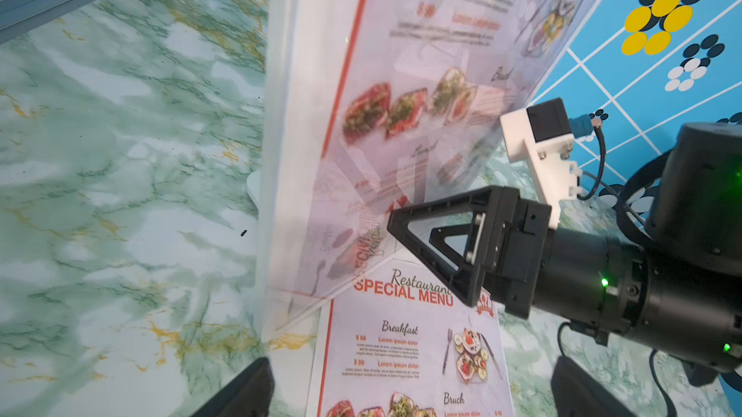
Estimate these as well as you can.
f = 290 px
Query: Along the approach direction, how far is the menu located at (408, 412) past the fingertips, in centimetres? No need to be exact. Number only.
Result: 8
